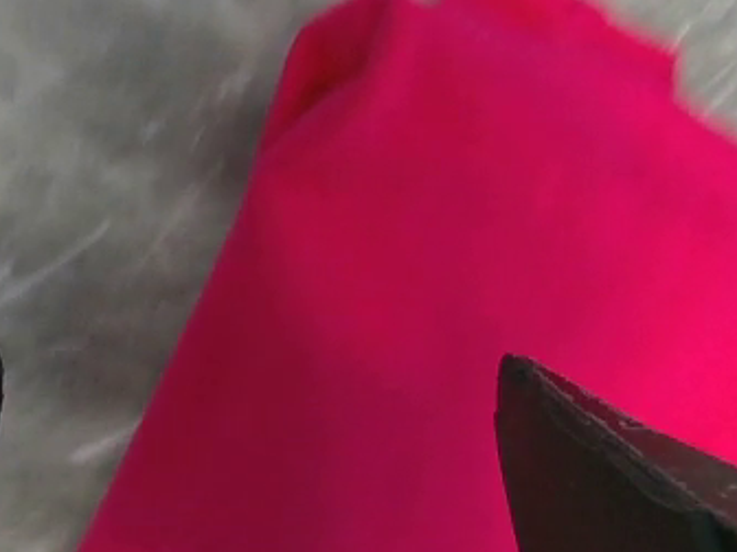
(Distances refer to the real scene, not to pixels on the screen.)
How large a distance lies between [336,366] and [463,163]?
2.03 inches

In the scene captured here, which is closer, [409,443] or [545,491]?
[545,491]

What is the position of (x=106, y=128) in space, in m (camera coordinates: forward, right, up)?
(0.176, -0.055, 0.031)

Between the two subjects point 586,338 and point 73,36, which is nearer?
point 73,36

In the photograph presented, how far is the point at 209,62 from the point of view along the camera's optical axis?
18.0 centimetres

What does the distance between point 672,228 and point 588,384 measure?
1.65 inches

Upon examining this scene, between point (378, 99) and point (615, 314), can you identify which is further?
point (615, 314)

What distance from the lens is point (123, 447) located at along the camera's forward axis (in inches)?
7.89

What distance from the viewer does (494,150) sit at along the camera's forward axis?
0.618ft

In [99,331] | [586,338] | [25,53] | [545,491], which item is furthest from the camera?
[586,338]

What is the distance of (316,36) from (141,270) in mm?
64

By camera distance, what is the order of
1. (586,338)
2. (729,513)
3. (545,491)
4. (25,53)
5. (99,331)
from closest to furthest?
(729,513) < (545,491) < (25,53) < (99,331) < (586,338)

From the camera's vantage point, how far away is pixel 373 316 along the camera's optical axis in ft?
0.614

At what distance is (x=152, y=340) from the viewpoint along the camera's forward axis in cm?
19.5

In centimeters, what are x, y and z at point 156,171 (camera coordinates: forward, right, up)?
(18.3, -4.6, 2.3)

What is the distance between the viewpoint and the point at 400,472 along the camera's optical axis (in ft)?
0.656

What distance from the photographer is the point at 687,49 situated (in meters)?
0.221

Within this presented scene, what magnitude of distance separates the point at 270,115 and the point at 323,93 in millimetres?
13

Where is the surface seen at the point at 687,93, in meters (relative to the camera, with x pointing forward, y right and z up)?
(0.225, 0.080, 0.046)

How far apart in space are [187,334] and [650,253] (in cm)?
11.1

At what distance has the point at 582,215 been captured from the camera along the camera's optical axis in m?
0.201

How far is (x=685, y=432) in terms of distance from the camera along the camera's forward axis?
229 millimetres

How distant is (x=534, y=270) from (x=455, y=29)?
57 mm
